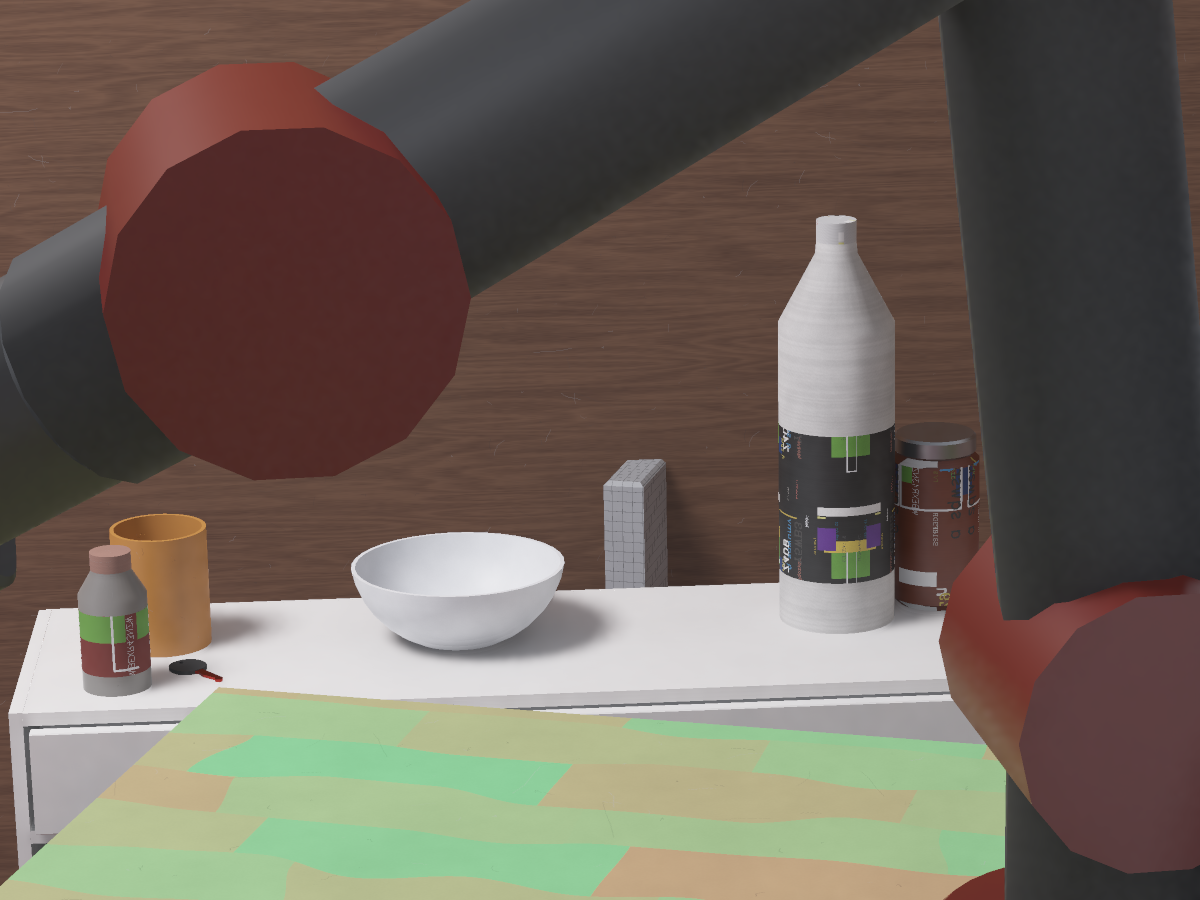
> Range to the spot at pixel column 757, row 197 in centimetres?
331.8 centimetres
> How far are the spot at pixel column 1118, row 745 and the spot at pixel column 1128, row 762 from each other in centimetres?
0.7 centimetres
> Give me the range from the camera to the spot at pixel column 1118, row 745. Answer in centimetres.
116.9 centimetres
> Depth estimate for the spot at pixel column 1128, row 762, please. Answer in centimetres.
117.2 centimetres
